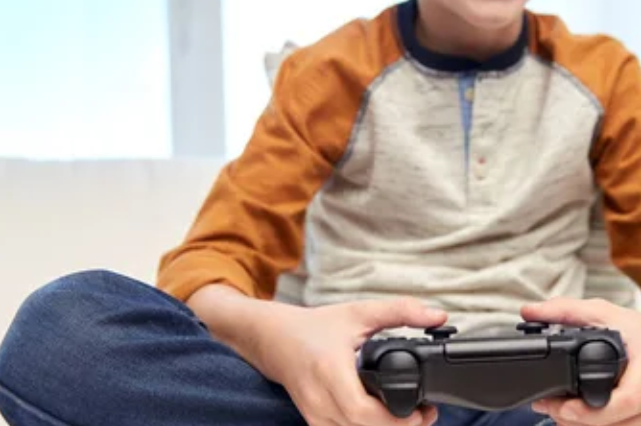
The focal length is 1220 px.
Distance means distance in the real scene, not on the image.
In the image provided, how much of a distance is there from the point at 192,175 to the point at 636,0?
1.06 metres

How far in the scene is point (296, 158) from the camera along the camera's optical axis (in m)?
1.05

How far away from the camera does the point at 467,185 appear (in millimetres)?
1064

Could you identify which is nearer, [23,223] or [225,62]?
[23,223]

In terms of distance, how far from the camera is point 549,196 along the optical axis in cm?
107

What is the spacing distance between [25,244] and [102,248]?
8 centimetres

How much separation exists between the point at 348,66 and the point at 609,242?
0.29m

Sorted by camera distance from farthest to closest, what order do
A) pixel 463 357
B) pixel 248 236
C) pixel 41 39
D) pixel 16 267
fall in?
pixel 41 39, pixel 16 267, pixel 248 236, pixel 463 357

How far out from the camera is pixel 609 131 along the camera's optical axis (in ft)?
3.50

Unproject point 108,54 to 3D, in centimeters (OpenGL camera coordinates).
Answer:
(-33, 24, -193)

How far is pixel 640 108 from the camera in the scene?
3.52 feet

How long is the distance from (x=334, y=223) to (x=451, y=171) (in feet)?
0.38

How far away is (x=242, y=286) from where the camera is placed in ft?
3.11

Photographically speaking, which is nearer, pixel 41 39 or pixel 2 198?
pixel 2 198

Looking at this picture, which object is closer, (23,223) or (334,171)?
(334,171)

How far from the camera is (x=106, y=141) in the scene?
1.92 meters

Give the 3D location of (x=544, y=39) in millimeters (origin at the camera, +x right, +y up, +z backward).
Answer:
(208, 162, -1132)

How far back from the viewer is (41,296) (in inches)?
31.9

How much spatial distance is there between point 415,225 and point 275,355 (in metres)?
0.31

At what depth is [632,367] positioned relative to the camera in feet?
2.23

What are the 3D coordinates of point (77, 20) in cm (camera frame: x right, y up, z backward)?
(-37, 29, -191)

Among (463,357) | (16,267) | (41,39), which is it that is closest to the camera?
(463,357)

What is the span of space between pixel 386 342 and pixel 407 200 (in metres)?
0.41
